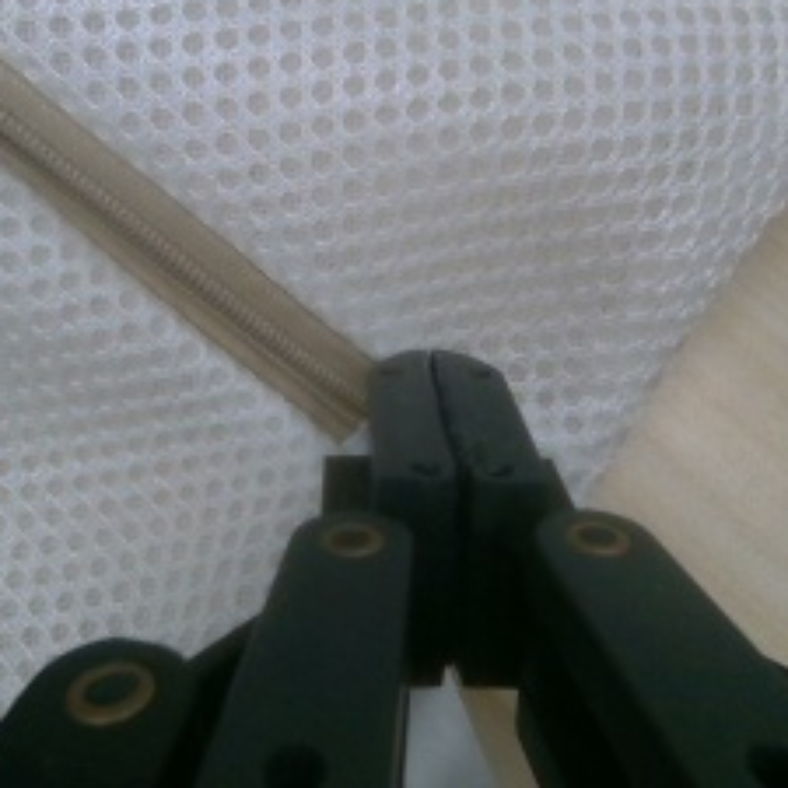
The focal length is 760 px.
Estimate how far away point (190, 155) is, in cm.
10.9
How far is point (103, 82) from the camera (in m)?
0.106
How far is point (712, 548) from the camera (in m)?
0.112
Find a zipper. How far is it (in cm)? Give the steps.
Position in the image: (127, 211)
Edge pixels: (49, 199), (96, 142)
Apparent size = √((96 - 49)² + (199 - 142)²) = 74 px
Real size ≈ 1.1 cm
Depth = focal length · real size / apparent size = 760 · 1.1 / 74 = 11.3 cm
